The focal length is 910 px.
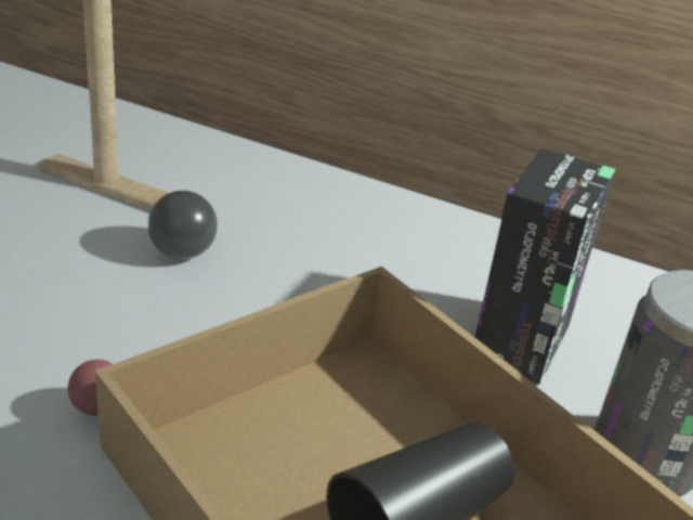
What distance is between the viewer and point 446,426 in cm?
72.2

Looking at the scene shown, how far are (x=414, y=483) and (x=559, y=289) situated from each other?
231mm

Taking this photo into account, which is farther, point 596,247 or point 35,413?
point 596,247

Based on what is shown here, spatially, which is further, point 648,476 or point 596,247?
point 596,247

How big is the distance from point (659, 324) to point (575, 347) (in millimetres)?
208

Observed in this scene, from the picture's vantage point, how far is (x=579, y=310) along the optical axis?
2.882ft

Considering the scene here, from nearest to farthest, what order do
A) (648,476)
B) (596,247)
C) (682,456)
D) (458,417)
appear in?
(648,476), (682,456), (458,417), (596,247)

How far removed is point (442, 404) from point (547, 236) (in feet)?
0.528

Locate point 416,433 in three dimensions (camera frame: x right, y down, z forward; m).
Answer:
(0.055, 0.136, 0.712)

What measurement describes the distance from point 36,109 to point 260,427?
611 mm

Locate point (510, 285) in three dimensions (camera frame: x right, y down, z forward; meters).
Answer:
(0.135, 0.021, 0.745)

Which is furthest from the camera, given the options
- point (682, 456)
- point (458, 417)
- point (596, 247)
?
point (596, 247)

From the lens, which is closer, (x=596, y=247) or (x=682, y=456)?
(x=682, y=456)

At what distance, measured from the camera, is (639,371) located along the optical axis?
0.646m

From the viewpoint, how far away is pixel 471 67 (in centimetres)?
116.0

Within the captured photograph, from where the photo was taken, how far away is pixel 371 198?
3.341 feet

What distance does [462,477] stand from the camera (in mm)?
593

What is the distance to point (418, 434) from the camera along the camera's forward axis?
711 mm

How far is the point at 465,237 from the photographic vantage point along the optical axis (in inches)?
38.14

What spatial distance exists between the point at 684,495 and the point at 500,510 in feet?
0.491

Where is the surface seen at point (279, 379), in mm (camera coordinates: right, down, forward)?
(-55, 99, 748)

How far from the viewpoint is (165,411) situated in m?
0.685

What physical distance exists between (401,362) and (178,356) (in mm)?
206
